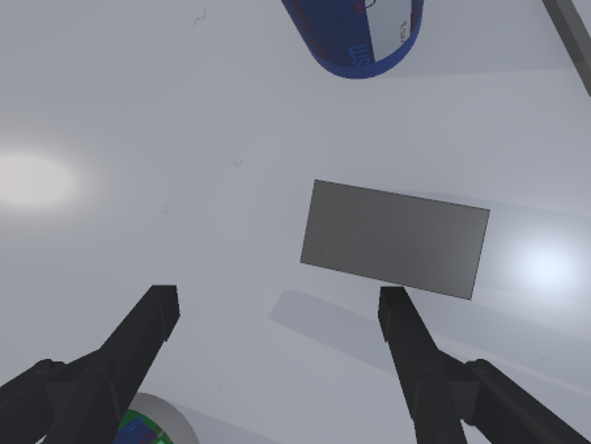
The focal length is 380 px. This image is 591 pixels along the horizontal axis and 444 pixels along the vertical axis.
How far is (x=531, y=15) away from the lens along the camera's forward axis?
147 mm

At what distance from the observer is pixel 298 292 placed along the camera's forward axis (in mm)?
175

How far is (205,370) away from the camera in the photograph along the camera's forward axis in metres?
0.19

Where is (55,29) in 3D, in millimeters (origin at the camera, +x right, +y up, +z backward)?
(-124, 100, -208)

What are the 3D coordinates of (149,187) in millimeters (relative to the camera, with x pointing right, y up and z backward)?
(-72, 17, -195)

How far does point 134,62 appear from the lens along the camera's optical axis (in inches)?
7.70

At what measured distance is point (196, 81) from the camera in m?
0.19

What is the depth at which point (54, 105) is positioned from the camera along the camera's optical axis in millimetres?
209

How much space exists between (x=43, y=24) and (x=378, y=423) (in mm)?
259

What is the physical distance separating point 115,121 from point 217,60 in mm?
61

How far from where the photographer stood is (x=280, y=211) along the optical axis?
0.579ft

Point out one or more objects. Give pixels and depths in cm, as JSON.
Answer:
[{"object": "block", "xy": [395, 237], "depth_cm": 13.1}, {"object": "pencil", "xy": [582, 51], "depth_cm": 13.5}]

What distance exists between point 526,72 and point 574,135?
0.03 meters

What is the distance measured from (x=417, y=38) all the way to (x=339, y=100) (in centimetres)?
4.1

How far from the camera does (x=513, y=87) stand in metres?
0.15
